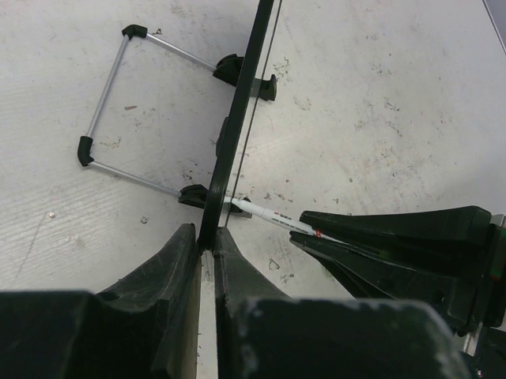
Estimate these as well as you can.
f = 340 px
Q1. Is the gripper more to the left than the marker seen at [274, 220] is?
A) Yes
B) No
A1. A) Yes

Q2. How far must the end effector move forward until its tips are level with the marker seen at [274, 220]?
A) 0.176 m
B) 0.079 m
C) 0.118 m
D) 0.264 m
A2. B) 0.079 m

